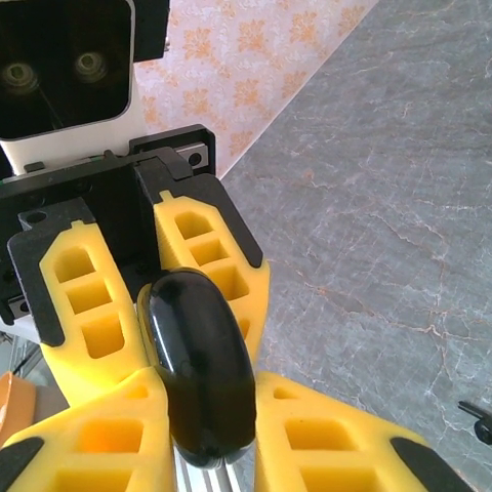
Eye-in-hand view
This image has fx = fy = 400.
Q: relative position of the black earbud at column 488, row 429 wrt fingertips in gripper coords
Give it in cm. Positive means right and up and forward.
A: [19.0, -16.6, 12.3]
